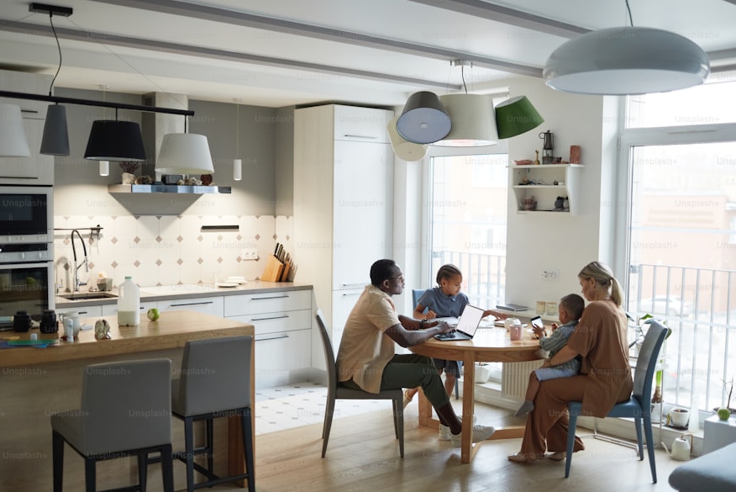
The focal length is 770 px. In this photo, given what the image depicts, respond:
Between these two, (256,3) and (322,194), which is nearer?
(256,3)

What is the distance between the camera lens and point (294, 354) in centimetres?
680

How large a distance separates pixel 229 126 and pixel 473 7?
3622 millimetres

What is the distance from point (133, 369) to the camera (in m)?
3.29

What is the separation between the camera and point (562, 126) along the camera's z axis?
222 inches

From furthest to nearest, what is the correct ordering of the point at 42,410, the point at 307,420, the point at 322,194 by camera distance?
the point at 322,194 > the point at 307,420 > the point at 42,410

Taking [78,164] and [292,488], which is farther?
[78,164]

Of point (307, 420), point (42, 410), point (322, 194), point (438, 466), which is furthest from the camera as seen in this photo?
point (322, 194)

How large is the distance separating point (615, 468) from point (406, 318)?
1.62m

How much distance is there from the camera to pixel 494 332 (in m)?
5.11

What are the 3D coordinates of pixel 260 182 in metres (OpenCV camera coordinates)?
(-1.01, -0.59, 7.19)

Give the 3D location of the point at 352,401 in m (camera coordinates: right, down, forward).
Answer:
(-0.13, 1.26, 6.20)

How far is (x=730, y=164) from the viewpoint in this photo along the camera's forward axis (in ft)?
16.3

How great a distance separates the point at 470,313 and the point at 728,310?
1.68 m

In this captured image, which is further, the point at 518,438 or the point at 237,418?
the point at 518,438

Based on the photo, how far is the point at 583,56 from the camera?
2.33 m

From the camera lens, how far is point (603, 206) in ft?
17.9

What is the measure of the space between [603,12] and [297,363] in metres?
4.06

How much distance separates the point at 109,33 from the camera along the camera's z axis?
4.57 metres

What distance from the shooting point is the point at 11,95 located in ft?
11.7

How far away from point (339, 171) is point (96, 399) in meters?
3.79

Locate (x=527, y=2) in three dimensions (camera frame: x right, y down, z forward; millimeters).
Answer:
(783, -1193, 3810)

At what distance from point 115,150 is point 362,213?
3.31 meters
